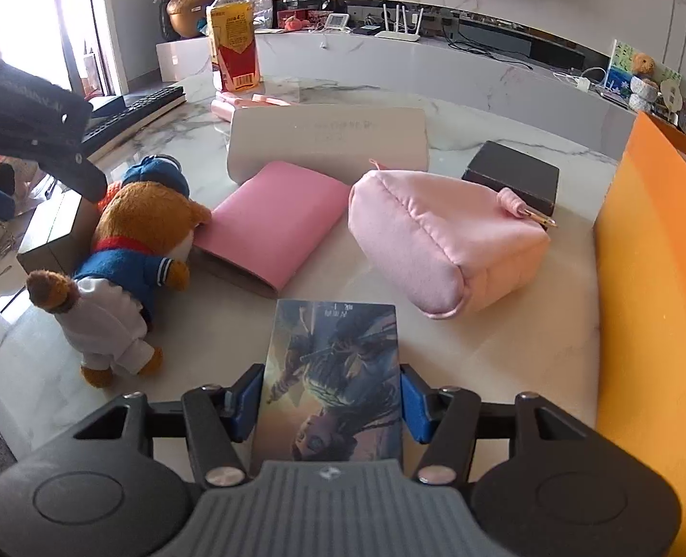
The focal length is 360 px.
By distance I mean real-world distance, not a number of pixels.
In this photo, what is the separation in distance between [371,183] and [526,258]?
0.298 ft

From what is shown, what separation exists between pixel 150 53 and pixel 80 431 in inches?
110.71

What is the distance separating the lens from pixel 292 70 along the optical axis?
1673mm

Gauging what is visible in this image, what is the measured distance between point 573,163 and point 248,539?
45.5 centimetres

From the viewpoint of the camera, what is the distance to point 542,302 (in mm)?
203

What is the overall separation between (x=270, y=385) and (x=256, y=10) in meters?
2.29

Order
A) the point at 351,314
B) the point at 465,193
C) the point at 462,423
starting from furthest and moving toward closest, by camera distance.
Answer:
the point at 465,193 → the point at 351,314 → the point at 462,423

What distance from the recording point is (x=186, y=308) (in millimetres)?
194

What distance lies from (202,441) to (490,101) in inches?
66.00

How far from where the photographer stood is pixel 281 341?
13.2 centimetres

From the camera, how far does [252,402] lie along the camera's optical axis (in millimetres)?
108

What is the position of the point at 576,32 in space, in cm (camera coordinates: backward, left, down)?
(-111.2, -109.3, -114.4)

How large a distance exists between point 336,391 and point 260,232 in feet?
0.40

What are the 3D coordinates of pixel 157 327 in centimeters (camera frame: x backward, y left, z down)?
(-18.4, 10.5, 2.8)

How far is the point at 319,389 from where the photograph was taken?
11.7 centimetres

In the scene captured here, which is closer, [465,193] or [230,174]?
[465,193]

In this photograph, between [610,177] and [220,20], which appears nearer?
[610,177]

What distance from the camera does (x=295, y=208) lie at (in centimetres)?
22.7

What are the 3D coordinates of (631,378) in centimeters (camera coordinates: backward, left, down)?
(-12.3, -13.5, 4.5)

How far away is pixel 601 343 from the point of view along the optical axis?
0.576 ft

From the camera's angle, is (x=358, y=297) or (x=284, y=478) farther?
(x=358, y=297)

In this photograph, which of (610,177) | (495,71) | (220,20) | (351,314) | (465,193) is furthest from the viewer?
(495,71)

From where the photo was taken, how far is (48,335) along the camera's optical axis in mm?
176
